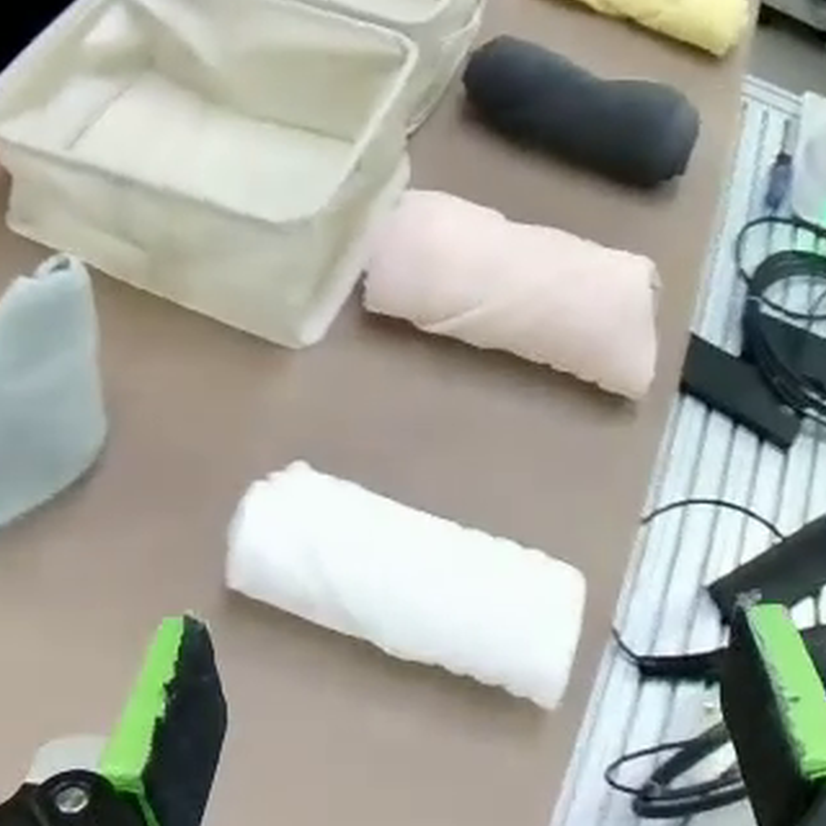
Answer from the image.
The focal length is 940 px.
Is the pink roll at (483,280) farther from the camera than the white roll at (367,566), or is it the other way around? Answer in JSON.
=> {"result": "pink roll"}
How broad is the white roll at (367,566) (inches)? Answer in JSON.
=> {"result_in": 3.4}
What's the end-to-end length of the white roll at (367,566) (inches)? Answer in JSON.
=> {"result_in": 8.5}
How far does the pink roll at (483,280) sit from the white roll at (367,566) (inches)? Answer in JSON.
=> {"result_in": 8.8}
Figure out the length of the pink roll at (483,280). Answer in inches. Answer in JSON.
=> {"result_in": 8.3}
